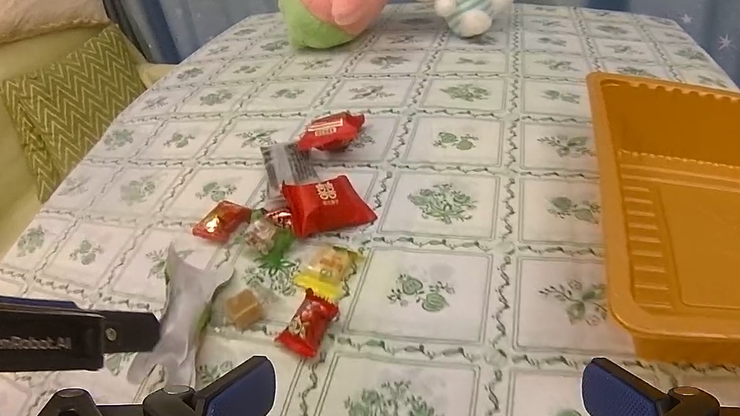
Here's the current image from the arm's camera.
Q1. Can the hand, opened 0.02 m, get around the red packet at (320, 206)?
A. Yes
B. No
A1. B

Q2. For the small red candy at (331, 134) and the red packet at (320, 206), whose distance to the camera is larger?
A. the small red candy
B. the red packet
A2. A

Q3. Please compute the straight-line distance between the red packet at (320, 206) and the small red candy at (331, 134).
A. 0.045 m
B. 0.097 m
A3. B

